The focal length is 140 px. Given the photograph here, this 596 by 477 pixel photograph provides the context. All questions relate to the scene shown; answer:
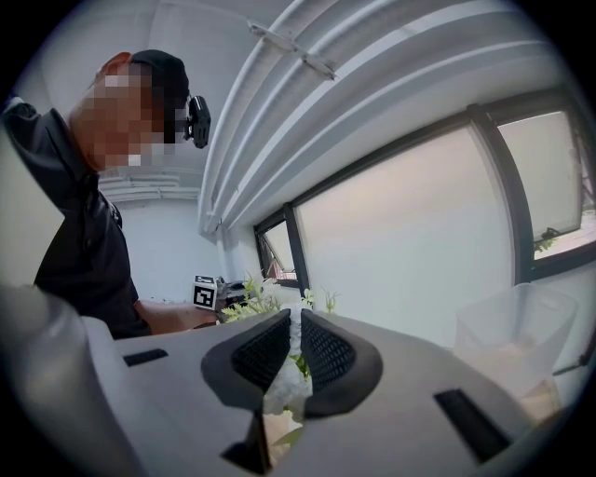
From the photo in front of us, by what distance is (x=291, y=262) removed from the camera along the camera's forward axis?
1.639 m

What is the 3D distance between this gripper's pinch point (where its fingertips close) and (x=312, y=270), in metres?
1.282

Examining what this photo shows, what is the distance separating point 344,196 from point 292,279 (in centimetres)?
101.2

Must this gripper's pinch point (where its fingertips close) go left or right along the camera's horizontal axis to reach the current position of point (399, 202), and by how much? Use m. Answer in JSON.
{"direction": "right", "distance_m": 0.605}

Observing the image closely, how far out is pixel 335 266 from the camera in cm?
114.5

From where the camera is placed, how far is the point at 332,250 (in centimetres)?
114.3

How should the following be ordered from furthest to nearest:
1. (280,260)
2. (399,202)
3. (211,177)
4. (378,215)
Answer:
(280,260)
(211,177)
(378,215)
(399,202)

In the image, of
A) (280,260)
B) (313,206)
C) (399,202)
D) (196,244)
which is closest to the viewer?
(399,202)

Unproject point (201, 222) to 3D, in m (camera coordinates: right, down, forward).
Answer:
(-1.372, -0.264, 1.752)

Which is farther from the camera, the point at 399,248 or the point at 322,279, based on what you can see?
the point at 322,279

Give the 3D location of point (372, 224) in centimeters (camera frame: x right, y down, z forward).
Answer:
(49.1, -10.5, 86.7)

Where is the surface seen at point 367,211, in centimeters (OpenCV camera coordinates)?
(46.2, -19.5, 88.3)

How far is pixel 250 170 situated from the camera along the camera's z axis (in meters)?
1.056

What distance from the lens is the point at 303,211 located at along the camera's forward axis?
4.391 ft

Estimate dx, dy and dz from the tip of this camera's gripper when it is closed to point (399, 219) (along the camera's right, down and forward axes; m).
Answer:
(0.610, -0.182, 0.631)

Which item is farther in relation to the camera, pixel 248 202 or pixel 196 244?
pixel 196 244

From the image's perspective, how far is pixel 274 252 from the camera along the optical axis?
6.265 feet

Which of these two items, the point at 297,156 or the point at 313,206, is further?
the point at 313,206

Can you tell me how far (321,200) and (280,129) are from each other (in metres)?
0.628

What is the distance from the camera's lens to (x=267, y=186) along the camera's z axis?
3.804ft

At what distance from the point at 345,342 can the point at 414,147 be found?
1.005m

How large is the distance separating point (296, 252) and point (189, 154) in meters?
2.064

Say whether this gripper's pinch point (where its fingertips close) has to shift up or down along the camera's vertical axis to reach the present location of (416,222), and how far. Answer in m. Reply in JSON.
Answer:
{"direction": "up", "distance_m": 0.160}

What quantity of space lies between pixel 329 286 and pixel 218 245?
1920 mm

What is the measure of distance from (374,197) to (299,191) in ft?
1.955

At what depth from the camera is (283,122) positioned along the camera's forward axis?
62.5cm

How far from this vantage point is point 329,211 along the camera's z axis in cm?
111.3
